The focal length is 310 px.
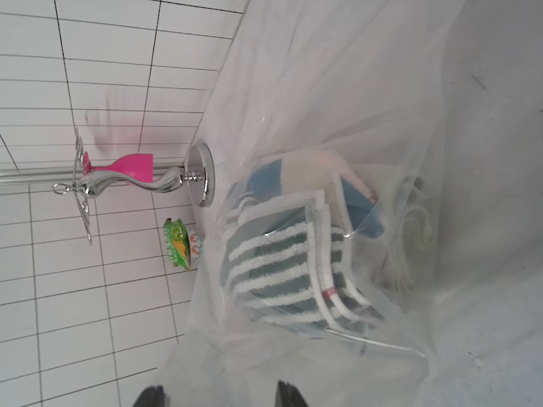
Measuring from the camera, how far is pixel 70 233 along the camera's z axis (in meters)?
0.79

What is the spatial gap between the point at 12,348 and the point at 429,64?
3.006 ft

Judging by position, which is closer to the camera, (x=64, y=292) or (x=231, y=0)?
(x=231, y=0)

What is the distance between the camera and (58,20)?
47.2 cm

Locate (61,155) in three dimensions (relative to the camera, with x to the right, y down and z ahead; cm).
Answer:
(-56.7, -12.1, 77.3)

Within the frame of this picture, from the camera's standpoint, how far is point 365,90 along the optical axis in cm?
35.2

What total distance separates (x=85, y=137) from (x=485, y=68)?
0.79m

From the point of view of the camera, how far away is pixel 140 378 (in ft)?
2.41

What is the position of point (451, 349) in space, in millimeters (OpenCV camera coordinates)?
(151, 118, 292)

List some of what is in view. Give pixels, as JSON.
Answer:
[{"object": "striped towel", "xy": [278, 259]}, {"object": "small red tag", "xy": [329, 293]}]

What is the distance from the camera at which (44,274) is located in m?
0.72

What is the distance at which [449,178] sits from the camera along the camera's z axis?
0.29 meters

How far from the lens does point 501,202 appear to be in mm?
257

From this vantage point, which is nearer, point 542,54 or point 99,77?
point 542,54

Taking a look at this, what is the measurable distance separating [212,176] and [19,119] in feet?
1.45

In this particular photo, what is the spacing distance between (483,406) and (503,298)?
8.7 centimetres

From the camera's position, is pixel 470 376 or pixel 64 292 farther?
pixel 64 292

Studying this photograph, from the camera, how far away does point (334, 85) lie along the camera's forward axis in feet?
1.28
